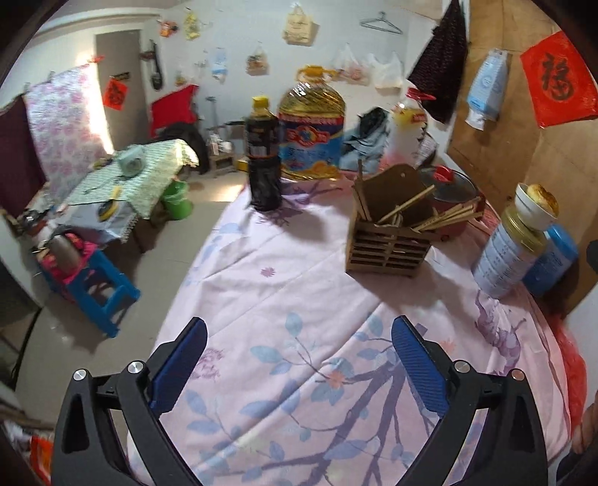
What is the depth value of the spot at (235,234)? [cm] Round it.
47
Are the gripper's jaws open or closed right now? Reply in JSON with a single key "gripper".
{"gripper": "open"}
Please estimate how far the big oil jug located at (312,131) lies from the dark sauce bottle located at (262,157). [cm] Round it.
13
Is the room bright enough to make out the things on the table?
Yes, the room is lit well enough to see the items on the table clearly.
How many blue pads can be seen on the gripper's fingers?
There are two blue pads, one on each finger.
